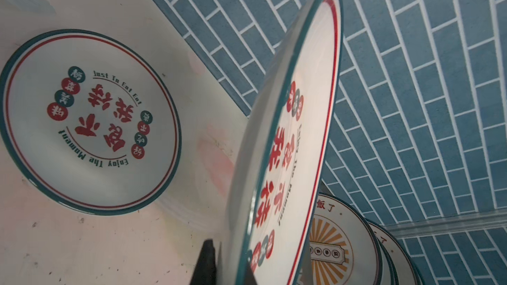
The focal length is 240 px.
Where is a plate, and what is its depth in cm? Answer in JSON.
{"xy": [90, 123], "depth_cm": 26.0}
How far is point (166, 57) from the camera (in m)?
0.418
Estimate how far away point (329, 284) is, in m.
0.350
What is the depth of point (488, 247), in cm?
65.9
